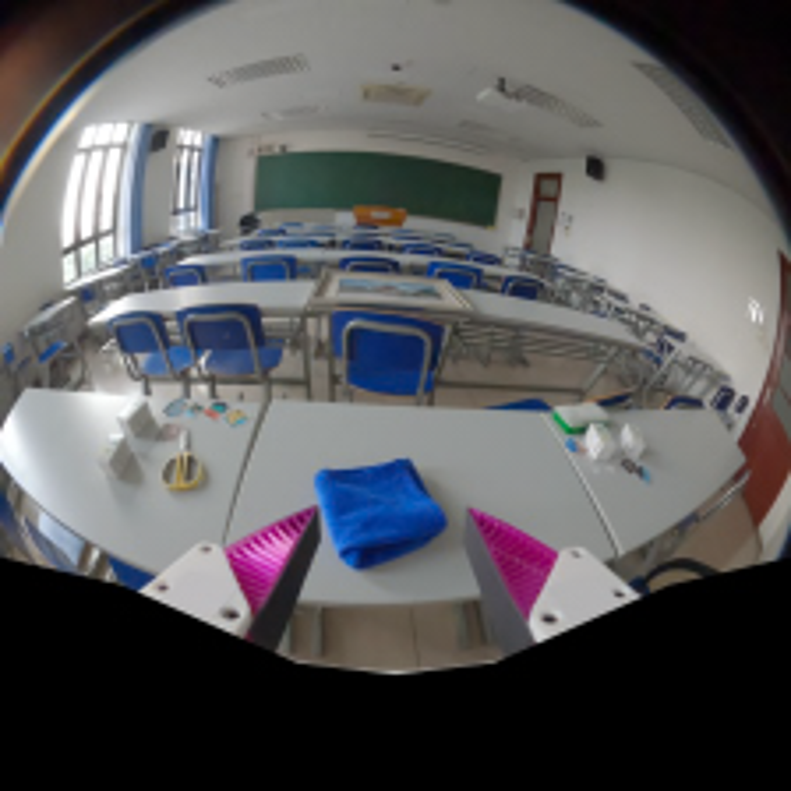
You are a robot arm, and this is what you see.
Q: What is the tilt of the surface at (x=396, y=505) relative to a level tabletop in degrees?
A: 24
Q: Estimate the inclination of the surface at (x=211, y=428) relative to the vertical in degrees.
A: 90
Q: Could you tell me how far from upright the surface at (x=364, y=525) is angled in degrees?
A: 83
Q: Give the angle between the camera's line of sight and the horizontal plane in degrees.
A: 35
